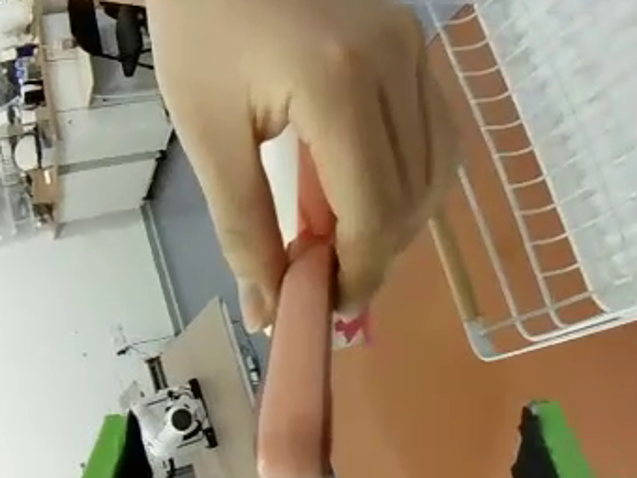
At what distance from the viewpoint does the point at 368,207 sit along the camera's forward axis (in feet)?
0.709

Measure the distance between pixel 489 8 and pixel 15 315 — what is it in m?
4.764

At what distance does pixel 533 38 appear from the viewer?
0.529m

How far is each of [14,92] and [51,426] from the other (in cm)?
232.7

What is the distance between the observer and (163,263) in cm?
534.4

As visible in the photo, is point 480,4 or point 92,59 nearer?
point 480,4

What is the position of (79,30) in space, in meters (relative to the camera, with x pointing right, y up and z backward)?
(-1.357, 1.180, -3.570)

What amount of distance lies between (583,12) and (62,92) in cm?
389.5

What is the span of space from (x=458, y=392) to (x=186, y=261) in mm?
4257

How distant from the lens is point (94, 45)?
11.752 ft

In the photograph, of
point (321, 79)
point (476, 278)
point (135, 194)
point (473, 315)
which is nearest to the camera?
point (321, 79)

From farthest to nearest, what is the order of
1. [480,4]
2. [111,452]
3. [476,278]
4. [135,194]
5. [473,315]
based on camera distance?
1. [135,194]
2. [476,278]
3. [480,4]
4. [473,315]
5. [111,452]

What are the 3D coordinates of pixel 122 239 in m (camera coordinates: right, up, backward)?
(-1.534, 0.004, -5.174)

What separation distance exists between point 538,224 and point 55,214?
474.9 cm

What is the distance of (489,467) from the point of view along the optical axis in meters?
0.682

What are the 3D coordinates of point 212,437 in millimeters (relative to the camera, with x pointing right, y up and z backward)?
(-380, -703, -2324)

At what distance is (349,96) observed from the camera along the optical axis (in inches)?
8.13

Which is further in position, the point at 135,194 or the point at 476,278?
the point at 135,194

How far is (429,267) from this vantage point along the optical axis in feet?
2.375

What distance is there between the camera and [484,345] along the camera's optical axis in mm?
451

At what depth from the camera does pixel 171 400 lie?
213.5 cm

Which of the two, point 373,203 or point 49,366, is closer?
point 373,203

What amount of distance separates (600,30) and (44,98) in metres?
4.133
